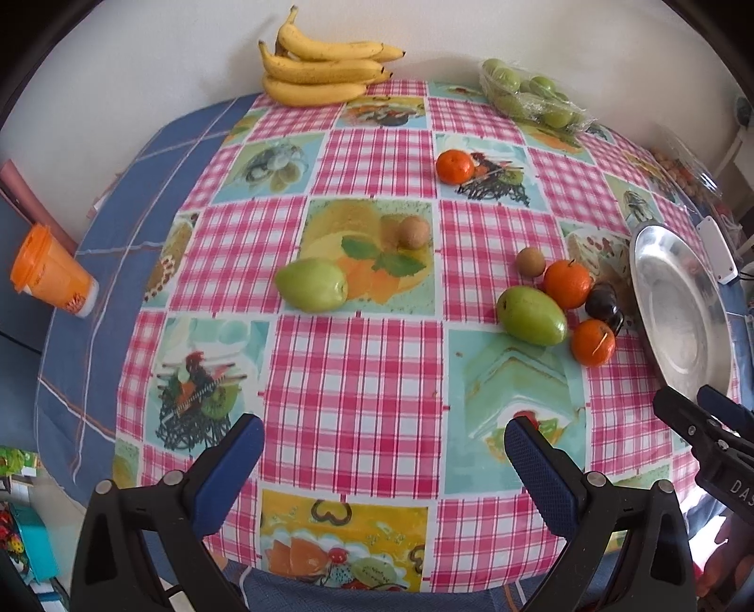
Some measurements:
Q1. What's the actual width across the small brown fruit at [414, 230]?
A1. Roughly 0.026 m.

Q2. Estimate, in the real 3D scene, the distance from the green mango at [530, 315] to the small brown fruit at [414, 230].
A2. 0.107 m or so.

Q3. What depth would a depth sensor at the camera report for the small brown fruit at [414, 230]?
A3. The camera is 0.213 m from the small brown fruit at [414, 230].

